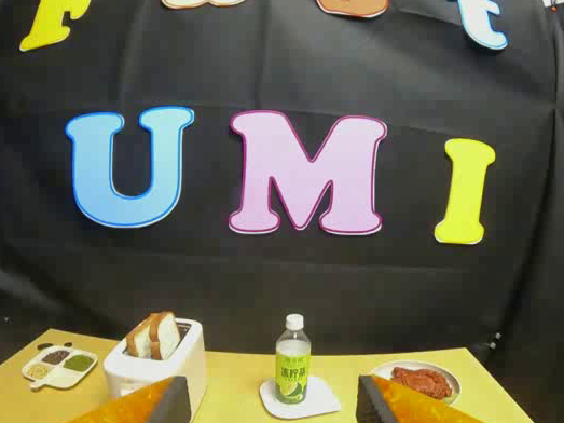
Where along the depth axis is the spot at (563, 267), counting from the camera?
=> It's 0.719 meters away.
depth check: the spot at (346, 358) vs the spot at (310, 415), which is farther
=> I think the spot at (346, 358).
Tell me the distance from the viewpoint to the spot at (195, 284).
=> Roughly 0.835 meters.
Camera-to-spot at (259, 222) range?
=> Its depth is about 0.816 meters.
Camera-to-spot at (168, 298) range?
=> I'd say 0.840 meters.
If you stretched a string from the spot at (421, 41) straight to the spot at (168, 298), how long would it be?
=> About 0.999 meters apart.
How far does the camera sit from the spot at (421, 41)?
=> The depth is 0.768 meters.
